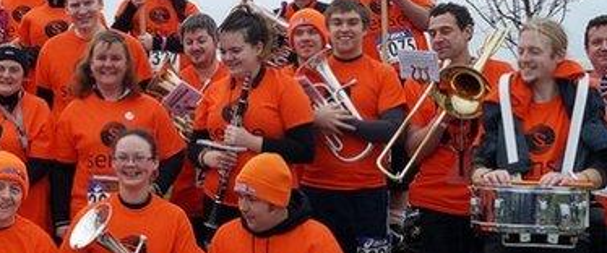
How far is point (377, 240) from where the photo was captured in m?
6.46

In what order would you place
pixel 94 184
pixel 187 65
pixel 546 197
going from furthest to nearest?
pixel 187 65 > pixel 94 184 > pixel 546 197

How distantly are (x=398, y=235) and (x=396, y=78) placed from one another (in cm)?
143

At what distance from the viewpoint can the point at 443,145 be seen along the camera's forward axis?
6809mm

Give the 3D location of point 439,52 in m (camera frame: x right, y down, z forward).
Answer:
(0.82, -0.45, 6.91)

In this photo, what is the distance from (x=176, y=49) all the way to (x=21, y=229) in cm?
321

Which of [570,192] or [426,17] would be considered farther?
[426,17]

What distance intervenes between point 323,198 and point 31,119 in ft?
5.82

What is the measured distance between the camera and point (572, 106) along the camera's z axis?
5553mm

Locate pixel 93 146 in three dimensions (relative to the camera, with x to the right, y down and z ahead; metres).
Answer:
(-1.18, 0.11, 6.36)

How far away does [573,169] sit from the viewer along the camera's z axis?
5460 mm

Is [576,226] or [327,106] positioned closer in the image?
[576,226]

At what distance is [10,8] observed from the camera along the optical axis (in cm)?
889

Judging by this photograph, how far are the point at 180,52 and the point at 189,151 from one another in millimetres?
2376

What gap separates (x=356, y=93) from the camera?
6647 millimetres

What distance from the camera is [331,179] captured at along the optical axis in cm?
657

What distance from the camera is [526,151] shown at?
556 cm

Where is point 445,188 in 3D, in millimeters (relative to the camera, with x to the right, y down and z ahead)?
(839, 370, 6729)

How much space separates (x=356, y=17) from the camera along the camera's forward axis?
664 centimetres

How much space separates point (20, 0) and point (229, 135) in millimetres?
3422

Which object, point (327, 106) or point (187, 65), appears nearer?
point (327, 106)

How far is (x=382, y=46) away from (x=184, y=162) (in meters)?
2.04

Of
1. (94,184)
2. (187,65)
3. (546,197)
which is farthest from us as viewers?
(187,65)
